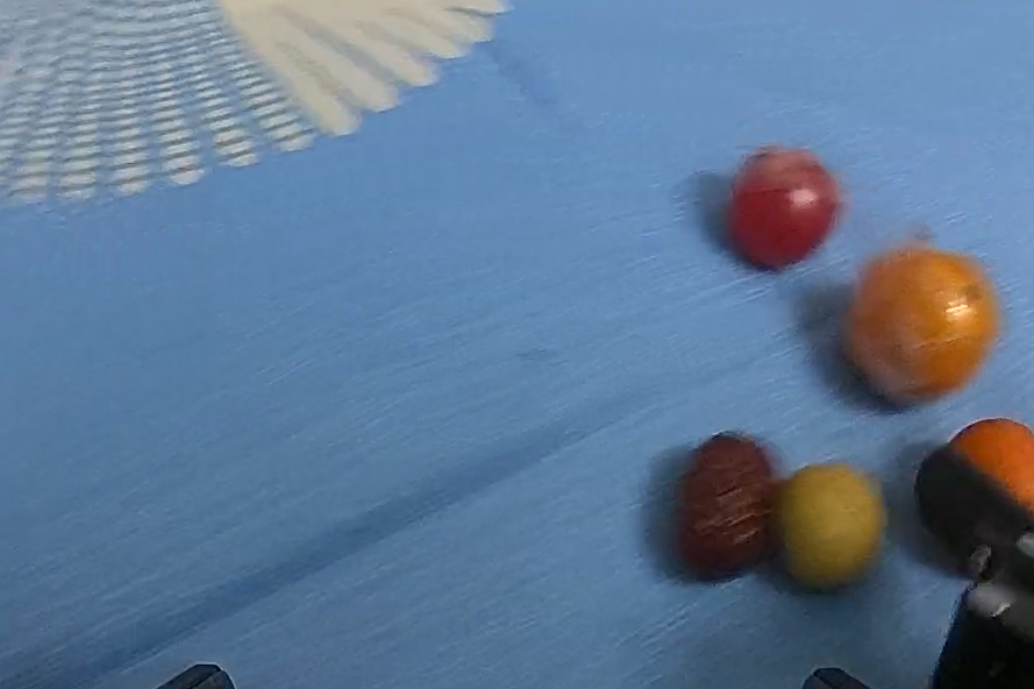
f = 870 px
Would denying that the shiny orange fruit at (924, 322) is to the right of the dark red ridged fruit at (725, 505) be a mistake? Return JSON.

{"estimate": "yes"}

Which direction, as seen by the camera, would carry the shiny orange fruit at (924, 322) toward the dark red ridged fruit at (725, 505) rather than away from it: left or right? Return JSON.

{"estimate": "left"}

